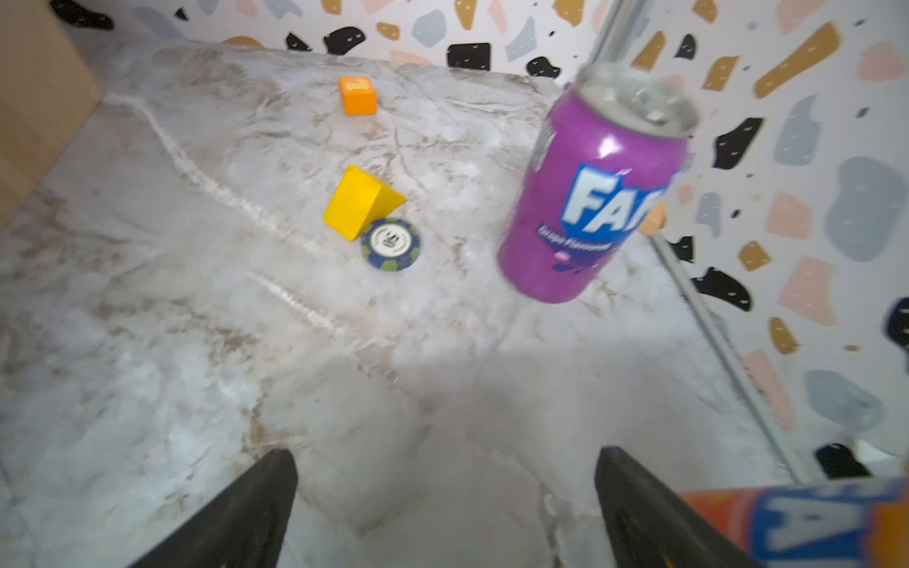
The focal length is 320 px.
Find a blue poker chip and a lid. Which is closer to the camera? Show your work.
Blue poker chip: pixel (389, 239), depth ≈ 21.6 cm
Lid: pixel (629, 97), depth ≈ 13.4 cm
Depths: 13.4 < 21.6
Closer to the camera: lid
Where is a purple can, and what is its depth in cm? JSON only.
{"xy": [607, 158], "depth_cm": 12.8}
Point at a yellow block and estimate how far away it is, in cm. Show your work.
Location: (364, 202)
Edges: (340, 233), (379, 180)
Apparent size = sqrt((379 - 340)^2 + (233 - 180)^2) = 66 px
Actual size ≈ 4.3 cm
Depth = focal length * actual size / apparent size = 320 * 4.3 / 66 = 20.8 cm
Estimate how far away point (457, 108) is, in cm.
33.2
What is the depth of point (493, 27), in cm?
37.3
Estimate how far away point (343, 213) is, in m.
0.217
